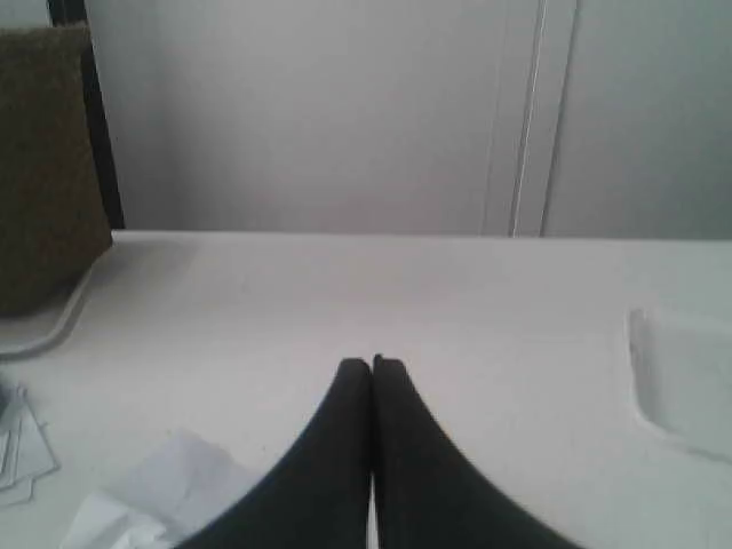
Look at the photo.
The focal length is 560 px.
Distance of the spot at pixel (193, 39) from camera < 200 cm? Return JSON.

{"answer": true}

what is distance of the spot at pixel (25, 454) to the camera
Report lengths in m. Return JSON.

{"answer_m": 0.380}

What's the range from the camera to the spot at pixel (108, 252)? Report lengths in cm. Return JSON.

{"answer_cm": 68.5}

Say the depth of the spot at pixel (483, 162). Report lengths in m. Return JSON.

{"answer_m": 1.076}

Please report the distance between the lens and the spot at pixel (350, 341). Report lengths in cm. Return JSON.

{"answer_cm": 51.9}

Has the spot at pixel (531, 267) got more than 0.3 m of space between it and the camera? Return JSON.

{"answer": true}

